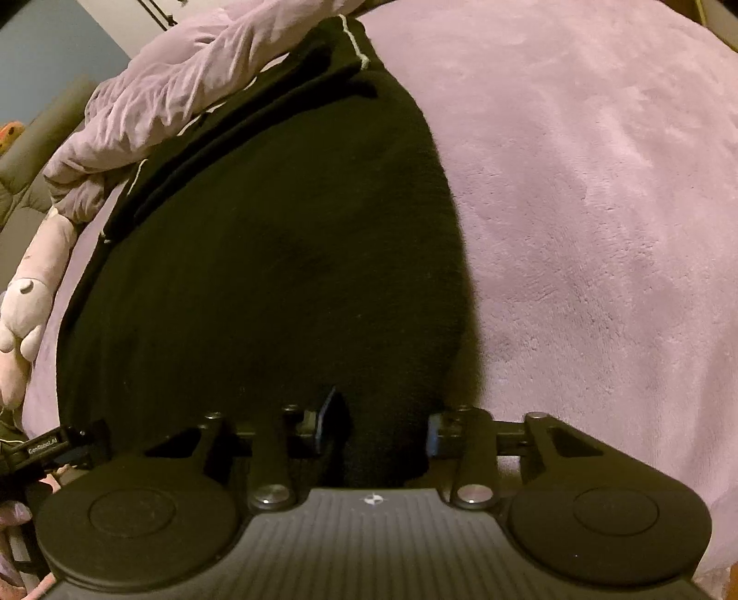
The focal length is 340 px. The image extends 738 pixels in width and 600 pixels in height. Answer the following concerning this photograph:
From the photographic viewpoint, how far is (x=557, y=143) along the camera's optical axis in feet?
0.53

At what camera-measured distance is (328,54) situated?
319 mm

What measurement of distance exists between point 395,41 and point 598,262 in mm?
386

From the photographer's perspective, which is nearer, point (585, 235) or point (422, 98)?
point (585, 235)

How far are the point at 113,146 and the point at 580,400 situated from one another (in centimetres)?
100.0

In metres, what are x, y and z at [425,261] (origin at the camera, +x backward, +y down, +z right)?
(-0.155, -0.023, 0.023)

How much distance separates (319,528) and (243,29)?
81.7 centimetres

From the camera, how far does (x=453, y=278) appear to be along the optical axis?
14.6 centimetres

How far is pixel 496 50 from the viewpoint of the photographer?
238 mm

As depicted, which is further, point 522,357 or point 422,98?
point 422,98

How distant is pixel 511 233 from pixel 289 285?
4.72 inches

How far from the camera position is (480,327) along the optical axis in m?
0.14

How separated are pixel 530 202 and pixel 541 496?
144mm

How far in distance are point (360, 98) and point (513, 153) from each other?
16.5 centimetres

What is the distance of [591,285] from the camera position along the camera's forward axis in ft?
0.41

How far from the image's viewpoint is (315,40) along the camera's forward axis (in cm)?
33.7

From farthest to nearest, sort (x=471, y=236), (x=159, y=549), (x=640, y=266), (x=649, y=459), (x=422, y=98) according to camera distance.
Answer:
1. (x=422, y=98)
2. (x=471, y=236)
3. (x=640, y=266)
4. (x=649, y=459)
5. (x=159, y=549)

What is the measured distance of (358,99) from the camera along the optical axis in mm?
267

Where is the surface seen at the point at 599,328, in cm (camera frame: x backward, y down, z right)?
(-11.6, 0.7, 8.9)

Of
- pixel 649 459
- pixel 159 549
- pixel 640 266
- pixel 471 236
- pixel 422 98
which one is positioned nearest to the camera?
pixel 159 549

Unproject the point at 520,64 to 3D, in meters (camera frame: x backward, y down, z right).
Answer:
(-0.213, -0.205, 0.120)

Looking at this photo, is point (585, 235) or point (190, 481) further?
point (585, 235)

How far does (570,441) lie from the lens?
73 mm
